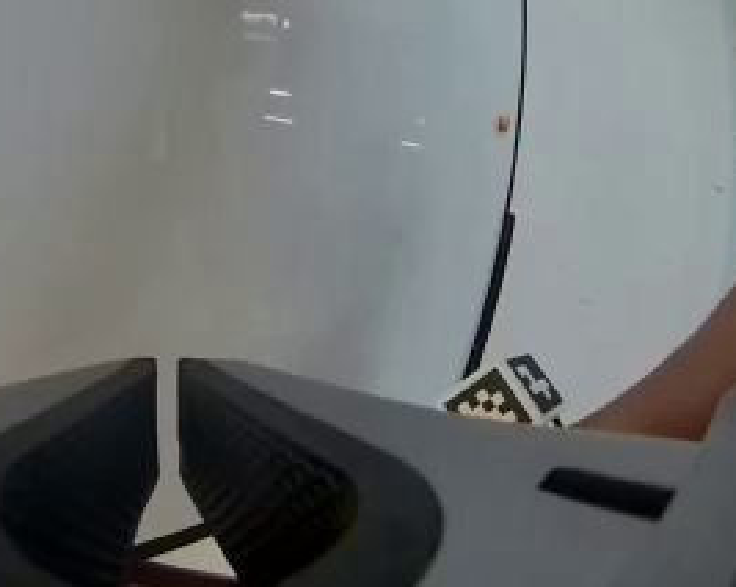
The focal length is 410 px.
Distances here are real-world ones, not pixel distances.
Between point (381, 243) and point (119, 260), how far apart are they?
25.7cm

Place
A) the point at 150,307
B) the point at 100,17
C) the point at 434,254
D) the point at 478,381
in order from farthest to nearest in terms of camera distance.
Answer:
1. the point at 434,254
2. the point at 478,381
3. the point at 150,307
4. the point at 100,17

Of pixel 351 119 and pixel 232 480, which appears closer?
pixel 232 480

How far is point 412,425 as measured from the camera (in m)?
0.09

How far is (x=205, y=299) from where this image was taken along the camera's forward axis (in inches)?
9.19

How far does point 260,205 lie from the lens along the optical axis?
247 mm

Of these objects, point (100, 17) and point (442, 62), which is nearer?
point (100, 17)

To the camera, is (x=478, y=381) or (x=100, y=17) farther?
(x=478, y=381)

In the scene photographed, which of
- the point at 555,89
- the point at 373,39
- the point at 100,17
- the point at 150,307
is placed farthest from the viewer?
the point at 555,89

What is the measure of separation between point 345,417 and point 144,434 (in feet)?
0.17

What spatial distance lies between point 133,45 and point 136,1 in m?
0.02

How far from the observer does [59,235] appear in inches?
5.72

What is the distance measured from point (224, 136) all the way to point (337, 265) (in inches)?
6.23

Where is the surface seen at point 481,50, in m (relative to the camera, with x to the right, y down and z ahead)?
(0.172, -0.301, 0.523)

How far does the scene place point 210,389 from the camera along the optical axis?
95 millimetres

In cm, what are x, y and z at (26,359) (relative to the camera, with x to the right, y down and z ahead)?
(-14.6, 4.2, 15.1)

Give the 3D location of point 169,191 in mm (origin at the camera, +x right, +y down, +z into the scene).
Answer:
(-96, -48, 187)

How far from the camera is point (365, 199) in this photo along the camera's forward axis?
0.35m

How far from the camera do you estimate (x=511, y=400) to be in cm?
36.3

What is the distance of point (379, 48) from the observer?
31.3cm

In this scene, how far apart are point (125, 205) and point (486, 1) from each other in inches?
22.82

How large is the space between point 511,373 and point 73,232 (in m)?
0.34

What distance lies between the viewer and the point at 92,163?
5.77 inches
